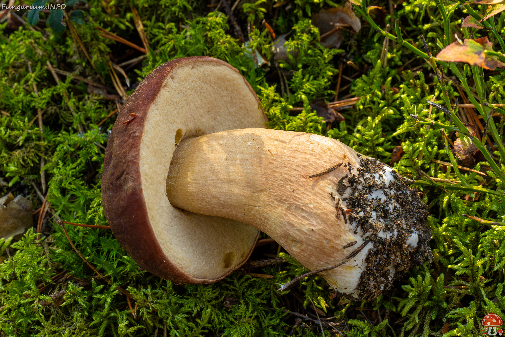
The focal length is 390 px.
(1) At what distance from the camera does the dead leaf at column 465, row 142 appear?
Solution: approximately 14.7 centimeters
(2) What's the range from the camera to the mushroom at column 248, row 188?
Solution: approximately 15.8 centimeters
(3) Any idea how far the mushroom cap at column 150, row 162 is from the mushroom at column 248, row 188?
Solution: approximately 4.0 centimeters
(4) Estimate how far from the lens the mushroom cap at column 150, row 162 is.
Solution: approximately 15.0 centimeters
